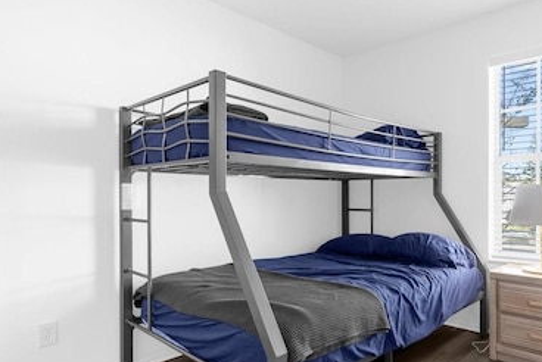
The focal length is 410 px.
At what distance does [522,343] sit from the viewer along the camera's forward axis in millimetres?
2221

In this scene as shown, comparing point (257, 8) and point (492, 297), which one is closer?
point (492, 297)

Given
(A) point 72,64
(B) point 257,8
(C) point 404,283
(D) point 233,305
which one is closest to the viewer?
(D) point 233,305

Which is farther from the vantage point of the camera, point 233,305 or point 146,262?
point 146,262

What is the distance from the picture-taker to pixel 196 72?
3.09 meters

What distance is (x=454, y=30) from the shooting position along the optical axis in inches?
126

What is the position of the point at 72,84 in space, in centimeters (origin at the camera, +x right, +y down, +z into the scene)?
(-107, -53, 260)

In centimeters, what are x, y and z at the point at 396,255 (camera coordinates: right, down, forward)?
(95, 56, 291)

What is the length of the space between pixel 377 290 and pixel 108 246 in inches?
65.0

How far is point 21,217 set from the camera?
2.41m

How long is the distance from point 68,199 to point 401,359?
2.23 meters

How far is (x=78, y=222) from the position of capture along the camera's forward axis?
2587 mm

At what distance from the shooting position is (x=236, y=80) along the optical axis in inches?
73.2

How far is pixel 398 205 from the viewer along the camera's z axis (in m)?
3.56

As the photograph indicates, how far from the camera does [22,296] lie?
2.39 m

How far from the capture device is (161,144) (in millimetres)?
2258

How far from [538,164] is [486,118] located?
0.53 meters

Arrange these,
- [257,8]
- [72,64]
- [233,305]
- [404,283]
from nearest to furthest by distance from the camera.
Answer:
[233,305]
[404,283]
[72,64]
[257,8]

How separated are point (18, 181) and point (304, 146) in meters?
1.49

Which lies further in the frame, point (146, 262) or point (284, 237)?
point (284, 237)

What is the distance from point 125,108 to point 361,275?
172cm

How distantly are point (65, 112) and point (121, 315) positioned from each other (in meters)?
1.22

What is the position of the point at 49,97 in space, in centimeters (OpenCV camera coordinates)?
(-115, -44, 252)
